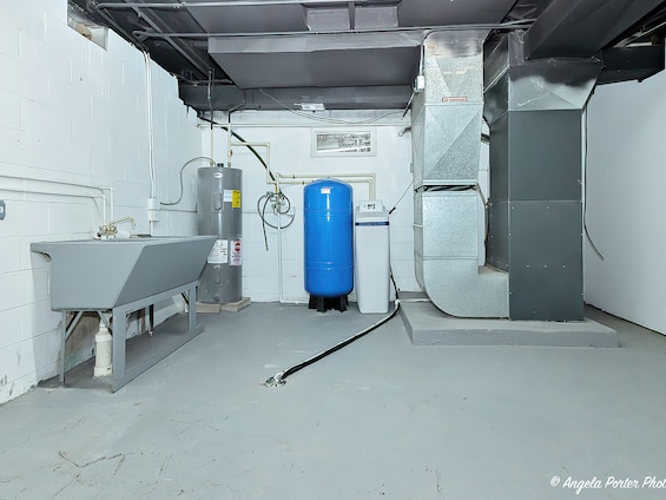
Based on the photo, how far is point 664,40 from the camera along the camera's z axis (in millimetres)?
2982

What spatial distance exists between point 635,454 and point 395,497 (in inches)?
40.7

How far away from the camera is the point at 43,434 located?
5.71 feet

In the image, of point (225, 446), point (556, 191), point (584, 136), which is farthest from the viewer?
point (584, 136)

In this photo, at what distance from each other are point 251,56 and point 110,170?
5.03 ft

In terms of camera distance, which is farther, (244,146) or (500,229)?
(244,146)

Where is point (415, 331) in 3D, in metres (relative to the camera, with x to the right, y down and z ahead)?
(0.64, 0.64, 2.89)

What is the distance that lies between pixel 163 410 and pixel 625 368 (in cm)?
279

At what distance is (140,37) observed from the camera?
3303 millimetres

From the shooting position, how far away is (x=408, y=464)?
1464 millimetres

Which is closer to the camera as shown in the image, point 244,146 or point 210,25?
point 210,25

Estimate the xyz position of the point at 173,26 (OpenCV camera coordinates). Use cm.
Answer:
(-137, -193, 327)

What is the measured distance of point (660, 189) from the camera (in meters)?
3.03

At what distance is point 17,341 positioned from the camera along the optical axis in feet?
6.98

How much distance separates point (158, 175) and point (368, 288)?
232 centimetres

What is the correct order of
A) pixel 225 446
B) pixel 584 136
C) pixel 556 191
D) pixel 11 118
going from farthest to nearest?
pixel 584 136 > pixel 556 191 > pixel 11 118 > pixel 225 446

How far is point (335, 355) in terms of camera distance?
2.71 metres

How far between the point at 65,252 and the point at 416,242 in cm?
270

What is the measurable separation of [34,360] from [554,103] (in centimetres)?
399

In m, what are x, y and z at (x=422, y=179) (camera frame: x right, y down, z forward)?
(0.76, -0.60, 3.15)

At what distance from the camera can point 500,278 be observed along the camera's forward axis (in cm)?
304

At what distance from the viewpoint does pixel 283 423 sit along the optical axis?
178 centimetres

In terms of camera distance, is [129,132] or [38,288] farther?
[129,132]
